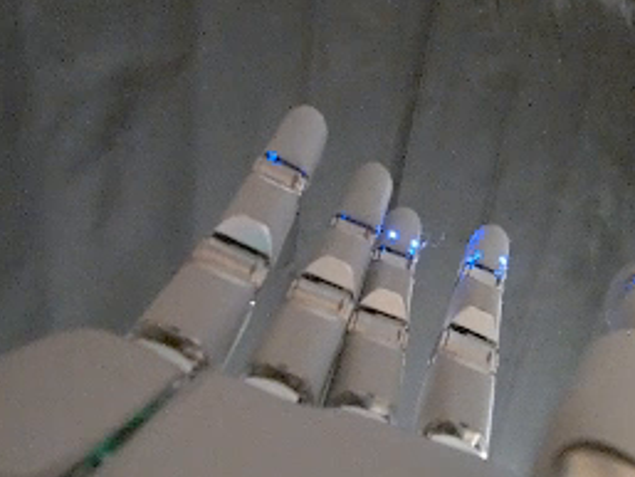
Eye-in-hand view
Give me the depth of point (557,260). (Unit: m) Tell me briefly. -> 0.562 m from the camera.
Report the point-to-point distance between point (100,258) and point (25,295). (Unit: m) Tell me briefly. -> Just about 0.057 m.
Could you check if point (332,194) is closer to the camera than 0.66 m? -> yes
